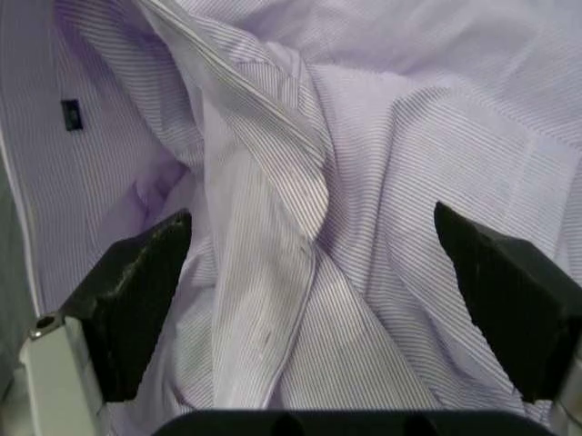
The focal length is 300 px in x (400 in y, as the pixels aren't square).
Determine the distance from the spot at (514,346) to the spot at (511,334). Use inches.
0.1 inches
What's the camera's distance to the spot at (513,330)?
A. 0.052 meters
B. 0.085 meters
B
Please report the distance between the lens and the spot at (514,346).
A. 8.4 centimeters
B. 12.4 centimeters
A
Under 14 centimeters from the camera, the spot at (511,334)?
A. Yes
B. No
A
